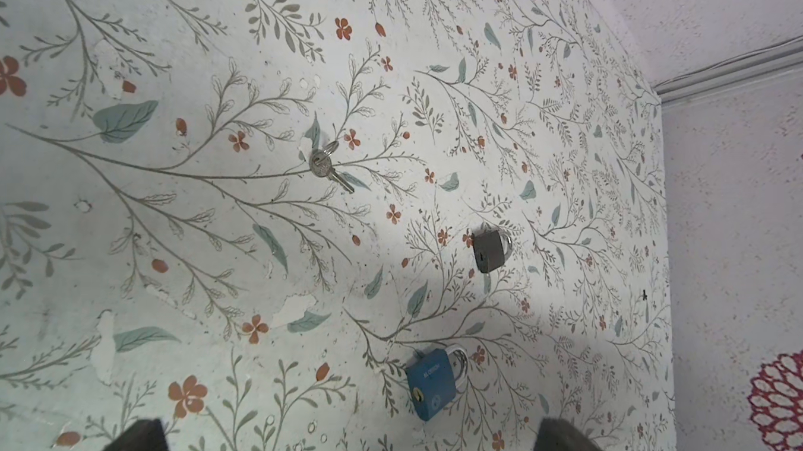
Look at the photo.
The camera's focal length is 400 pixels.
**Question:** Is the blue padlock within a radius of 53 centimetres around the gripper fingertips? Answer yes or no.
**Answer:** yes

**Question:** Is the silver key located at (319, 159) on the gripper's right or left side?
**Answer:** left

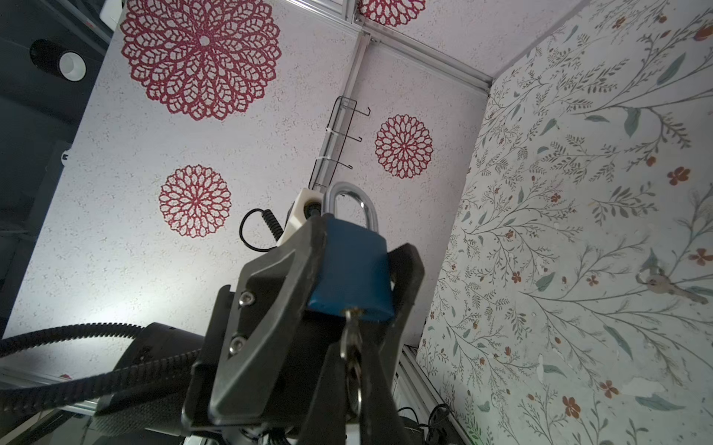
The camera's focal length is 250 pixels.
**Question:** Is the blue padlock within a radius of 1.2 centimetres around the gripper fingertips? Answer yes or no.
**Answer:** no

